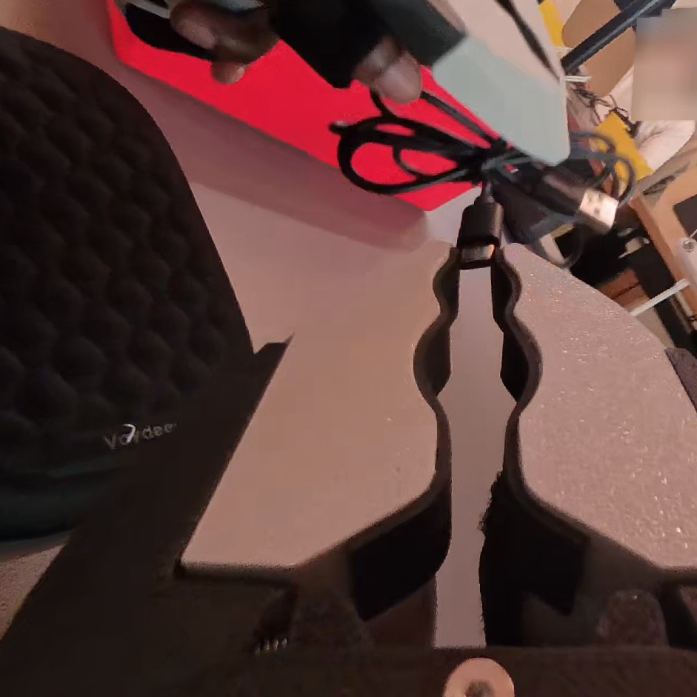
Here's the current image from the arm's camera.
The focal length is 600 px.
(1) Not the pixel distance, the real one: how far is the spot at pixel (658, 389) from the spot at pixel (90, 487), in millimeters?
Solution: 165 mm
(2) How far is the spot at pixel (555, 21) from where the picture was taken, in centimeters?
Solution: 200.4 cm
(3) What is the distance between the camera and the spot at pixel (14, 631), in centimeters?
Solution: 7.0 cm
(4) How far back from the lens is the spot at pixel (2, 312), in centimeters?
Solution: 19.5 cm
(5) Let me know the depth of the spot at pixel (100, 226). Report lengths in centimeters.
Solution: 23.2 cm
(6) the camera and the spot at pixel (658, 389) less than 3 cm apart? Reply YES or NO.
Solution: NO
